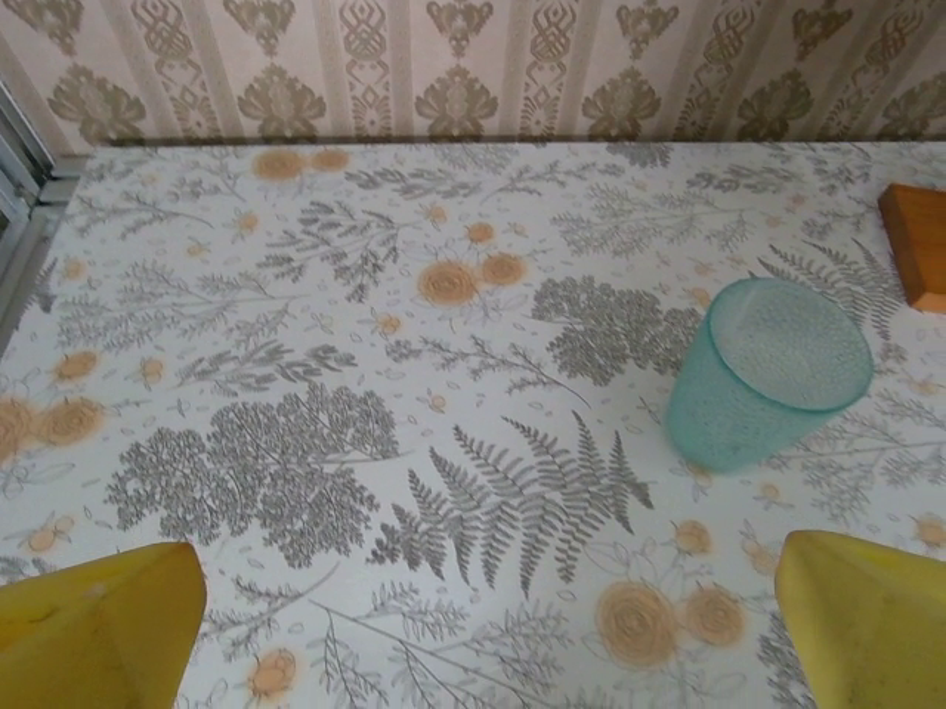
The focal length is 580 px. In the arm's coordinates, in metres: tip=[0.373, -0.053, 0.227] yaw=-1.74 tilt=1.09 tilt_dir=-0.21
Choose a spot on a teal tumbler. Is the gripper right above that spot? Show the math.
Teal tumbler: pixel (776, 361)
Going straight down, the gripper lands at: (456, 703)
Error right in the image ≈ 0.167 m
Error up in the image ≈ 0.150 m
Image right, in the arm's axes = (cos(yaw), sin(yaw)) = (cos(-1.74), sin(-1.74)) = (-0.168, -0.986)
Image up, in the arm's axes = (-sin(yaw), cos(yaw)) = (0.986, -0.168)
Move = error right × image right + error up × image up = 0.167 × (-0.168, -0.986) + 0.150 × (0.986, -0.168) = (0.120, -0.190) m
Goal = tip + move = (0.373, -0.053) + (0.120, -0.190) = (0.493, -0.243) m
Distance to move = √(0.120² + (-0.190)²) = 0.225 m
Lined up (within 0.02 m)? 0.225 ≥ 0.02, so no
